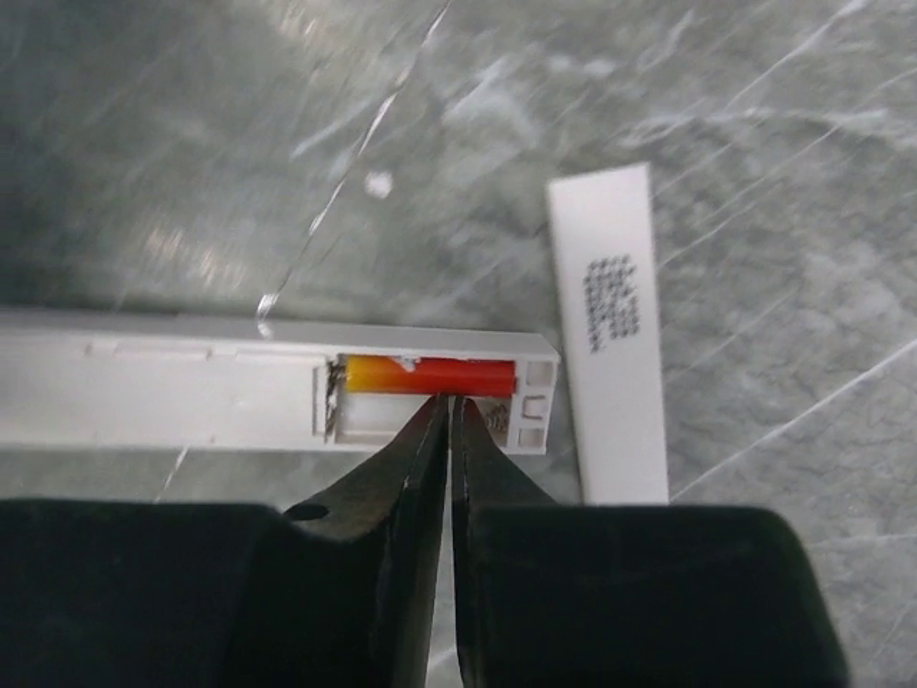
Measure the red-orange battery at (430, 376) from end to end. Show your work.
Physical size: about 4.2 cm
Edges: (345, 373), (514, 379)
Apparent size = sqrt((514 - 345)^2 + (379 - 373)^2) = 169 px
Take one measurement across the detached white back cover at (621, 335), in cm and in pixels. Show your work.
Physical size: about 2.8 cm
Edges: (564, 339), (658, 333)
Apparent size = sqrt((658 - 564)^2 + (339 - 333)^2) = 94 px
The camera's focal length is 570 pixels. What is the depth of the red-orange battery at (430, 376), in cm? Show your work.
Distance from the camera = focal length * physical size / apparent size = 570 * 4.2 / 169 = 14.2 cm
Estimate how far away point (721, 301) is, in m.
0.173
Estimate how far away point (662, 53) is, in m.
0.149
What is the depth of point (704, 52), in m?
0.150
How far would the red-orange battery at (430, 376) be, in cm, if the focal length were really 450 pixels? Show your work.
Distance from the camera = focal length * physical size / apparent size = 450 * 4.2 / 169 = 11.2 cm
